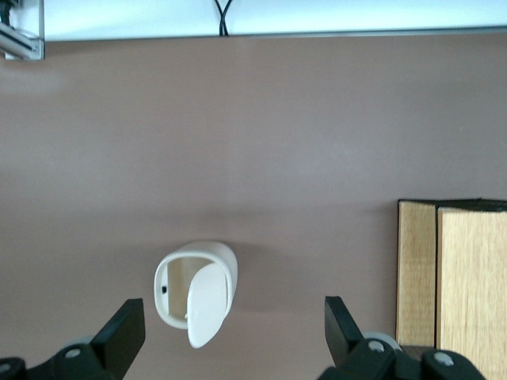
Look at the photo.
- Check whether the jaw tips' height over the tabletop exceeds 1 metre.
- no
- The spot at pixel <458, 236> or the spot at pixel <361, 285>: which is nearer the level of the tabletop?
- the spot at pixel <361, 285>
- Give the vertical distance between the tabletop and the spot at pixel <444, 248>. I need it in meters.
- around 0.170 metres
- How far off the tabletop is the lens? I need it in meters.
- around 0.641 metres
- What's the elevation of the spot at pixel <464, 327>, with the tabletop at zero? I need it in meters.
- around 0.171 metres
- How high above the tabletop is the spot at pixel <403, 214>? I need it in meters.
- around 0.016 metres
